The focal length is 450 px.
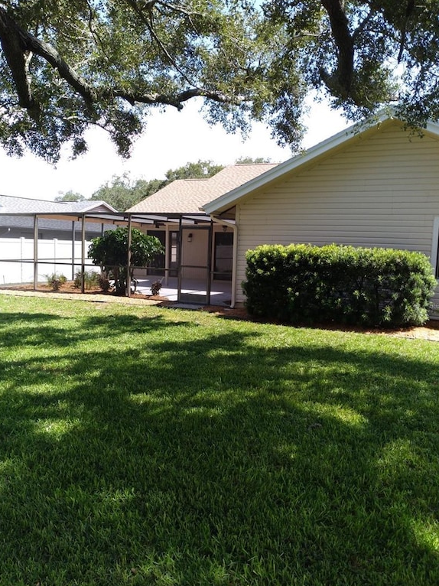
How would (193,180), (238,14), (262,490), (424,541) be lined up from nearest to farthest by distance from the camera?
(424,541) → (262,490) → (238,14) → (193,180)

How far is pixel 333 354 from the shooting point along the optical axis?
656 centimetres

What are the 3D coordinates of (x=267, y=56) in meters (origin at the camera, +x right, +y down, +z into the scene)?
(0.93, -4.56, 8.78)

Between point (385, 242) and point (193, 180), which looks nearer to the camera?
point (385, 242)

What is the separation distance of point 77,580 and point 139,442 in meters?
1.40

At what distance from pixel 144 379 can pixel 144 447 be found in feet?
5.98

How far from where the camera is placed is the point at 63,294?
1423cm

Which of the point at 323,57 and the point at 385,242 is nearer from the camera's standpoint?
the point at 323,57

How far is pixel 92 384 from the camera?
16.0 ft

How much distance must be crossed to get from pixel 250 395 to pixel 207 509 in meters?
2.07

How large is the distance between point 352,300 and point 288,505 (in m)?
6.96

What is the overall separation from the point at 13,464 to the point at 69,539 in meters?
1.00

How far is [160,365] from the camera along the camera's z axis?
5775 mm

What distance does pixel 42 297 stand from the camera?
13.3m

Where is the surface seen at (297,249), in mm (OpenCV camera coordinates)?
(1651, -914, 9533)

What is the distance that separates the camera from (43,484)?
283 centimetres

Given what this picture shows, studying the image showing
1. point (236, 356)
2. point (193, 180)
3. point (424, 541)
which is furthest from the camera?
point (193, 180)

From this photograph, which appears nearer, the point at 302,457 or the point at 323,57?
the point at 302,457

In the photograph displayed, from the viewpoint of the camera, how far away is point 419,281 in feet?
28.7

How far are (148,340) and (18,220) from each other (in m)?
20.7

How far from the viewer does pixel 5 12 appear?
6.45 metres

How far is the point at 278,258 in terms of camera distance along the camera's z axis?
9.66m

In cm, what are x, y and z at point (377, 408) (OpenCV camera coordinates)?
(150, 110, 422)
